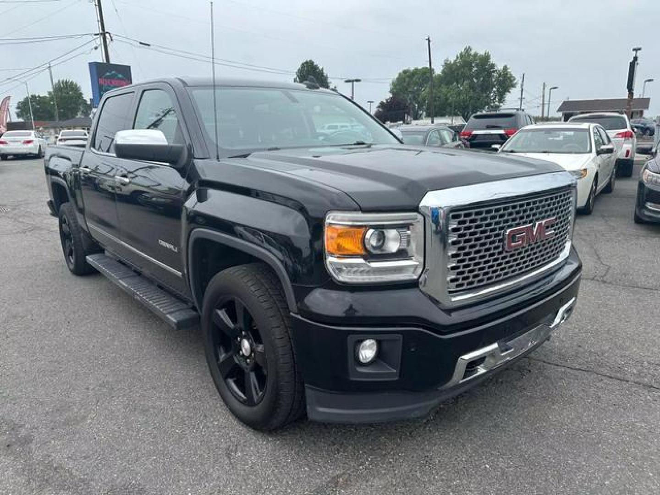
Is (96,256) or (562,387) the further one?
(96,256)

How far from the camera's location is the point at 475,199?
2.15m

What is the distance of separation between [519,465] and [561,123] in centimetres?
850

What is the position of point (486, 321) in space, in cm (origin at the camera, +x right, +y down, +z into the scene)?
(70, 33, 222)

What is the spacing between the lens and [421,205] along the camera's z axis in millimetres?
2066

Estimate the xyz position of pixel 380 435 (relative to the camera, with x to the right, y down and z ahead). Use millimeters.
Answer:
(262, 982, 2613)

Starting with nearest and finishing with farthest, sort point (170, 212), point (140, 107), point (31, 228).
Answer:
point (170, 212), point (140, 107), point (31, 228)

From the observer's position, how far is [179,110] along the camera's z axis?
3.14 meters

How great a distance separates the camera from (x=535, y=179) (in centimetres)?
250

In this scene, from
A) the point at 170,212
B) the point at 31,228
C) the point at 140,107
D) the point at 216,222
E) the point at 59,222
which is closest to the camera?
the point at 216,222

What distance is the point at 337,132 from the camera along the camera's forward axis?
3.65 meters

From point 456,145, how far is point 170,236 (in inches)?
308

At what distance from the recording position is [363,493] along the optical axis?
2.20 m

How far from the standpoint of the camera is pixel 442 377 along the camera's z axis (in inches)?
84.0

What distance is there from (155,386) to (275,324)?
133 centimetres

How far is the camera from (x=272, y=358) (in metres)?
2.29

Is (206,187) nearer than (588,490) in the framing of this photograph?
No

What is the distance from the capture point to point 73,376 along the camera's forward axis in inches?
130

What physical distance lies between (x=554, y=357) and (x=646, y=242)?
424 cm

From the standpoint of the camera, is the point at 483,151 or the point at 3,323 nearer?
the point at 483,151

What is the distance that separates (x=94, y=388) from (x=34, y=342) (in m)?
1.09

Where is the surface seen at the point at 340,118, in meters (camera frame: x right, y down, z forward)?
(0.08, -0.99, 3.84)

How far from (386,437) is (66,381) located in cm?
210
